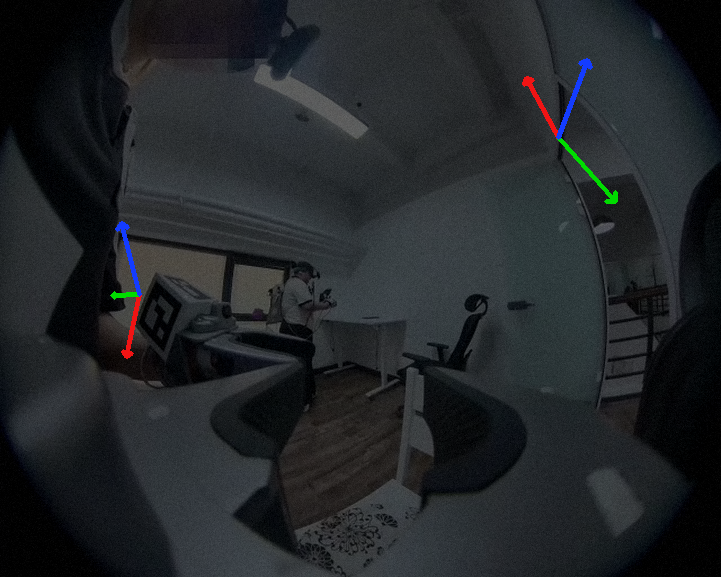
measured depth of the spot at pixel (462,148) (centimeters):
172
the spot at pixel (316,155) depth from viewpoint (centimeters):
223
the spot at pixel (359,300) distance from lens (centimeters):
289
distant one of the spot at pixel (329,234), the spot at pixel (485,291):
spot at pixel (329,234)
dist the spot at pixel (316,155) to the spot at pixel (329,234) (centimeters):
136
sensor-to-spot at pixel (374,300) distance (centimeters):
263
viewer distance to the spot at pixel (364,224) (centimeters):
302
